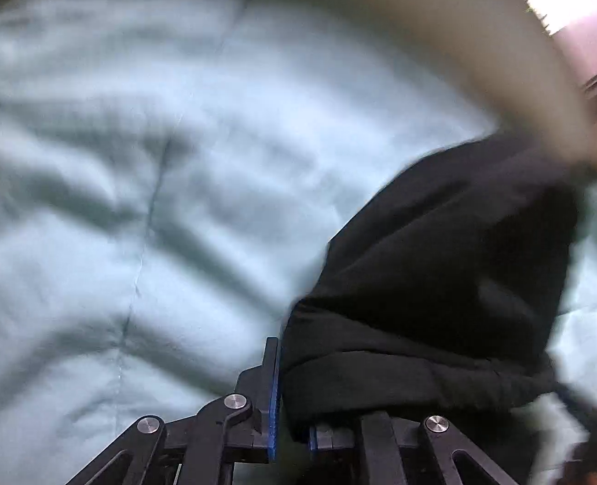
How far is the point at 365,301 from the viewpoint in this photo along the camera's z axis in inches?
4.26

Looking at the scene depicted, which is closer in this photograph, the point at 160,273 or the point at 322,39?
the point at 160,273

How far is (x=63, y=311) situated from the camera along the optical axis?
0.235 feet

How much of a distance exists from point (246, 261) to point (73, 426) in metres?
0.10

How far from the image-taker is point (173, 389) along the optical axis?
8.4cm

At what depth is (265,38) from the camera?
15.5cm

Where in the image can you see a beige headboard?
(459,26)

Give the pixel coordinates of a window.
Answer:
[574,3]

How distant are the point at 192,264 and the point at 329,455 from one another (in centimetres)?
8.1

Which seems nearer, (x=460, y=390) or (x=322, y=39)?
(x=460, y=390)

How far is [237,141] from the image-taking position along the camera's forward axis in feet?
0.40

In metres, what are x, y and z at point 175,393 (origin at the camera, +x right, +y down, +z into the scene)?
(-0.044, 0.053, 0.083)

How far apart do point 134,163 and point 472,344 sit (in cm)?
15.8

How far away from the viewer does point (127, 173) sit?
0.09 metres

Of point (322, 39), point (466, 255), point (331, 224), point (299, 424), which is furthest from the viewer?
point (322, 39)

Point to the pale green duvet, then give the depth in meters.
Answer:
(115, 187), 0.091 meters

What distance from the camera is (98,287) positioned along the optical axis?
8.1 centimetres

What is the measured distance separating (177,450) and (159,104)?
13.4cm

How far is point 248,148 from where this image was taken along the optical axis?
12.4cm

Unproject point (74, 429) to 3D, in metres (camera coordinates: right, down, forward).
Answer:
(-0.081, 0.064, 0.060)
